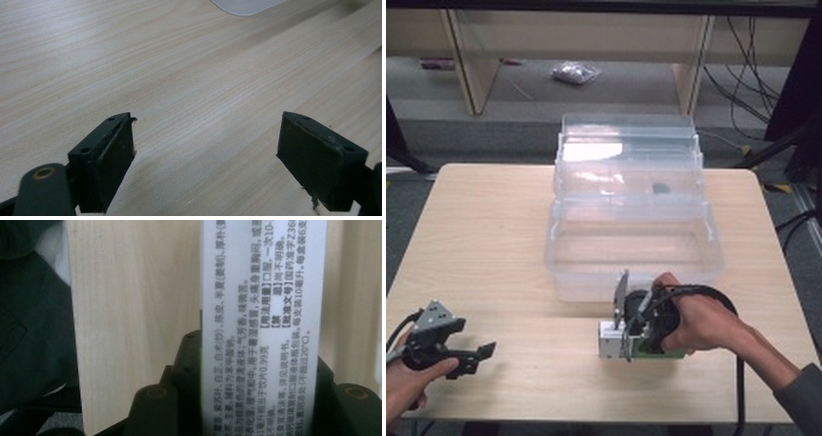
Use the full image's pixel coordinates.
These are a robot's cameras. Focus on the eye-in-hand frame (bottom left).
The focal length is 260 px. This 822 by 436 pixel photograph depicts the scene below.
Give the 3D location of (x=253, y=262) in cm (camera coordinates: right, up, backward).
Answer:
(1.5, 1.6, -6.2)

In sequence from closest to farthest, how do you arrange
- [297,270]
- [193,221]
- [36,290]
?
[297,270] → [193,221] → [36,290]

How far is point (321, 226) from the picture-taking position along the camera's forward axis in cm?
6.0

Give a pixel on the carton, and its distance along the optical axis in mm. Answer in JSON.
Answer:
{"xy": [262, 279], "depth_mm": 63}

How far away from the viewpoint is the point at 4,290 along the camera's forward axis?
248 mm

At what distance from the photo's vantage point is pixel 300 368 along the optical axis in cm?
6.6

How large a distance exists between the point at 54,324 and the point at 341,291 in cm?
25.9

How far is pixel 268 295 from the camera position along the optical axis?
0.063m

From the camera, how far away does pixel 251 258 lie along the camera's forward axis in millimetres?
62

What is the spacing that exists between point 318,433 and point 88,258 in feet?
0.552

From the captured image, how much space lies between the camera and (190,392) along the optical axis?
76 millimetres

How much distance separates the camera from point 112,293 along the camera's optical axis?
18.4 cm

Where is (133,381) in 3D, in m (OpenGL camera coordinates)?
(-0.041, -0.039, -0.195)

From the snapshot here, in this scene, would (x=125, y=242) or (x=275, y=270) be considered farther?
(x=125, y=242)

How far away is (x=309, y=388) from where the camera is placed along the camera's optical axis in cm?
6.7

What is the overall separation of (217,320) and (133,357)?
13.7 centimetres

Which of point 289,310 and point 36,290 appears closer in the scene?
point 289,310
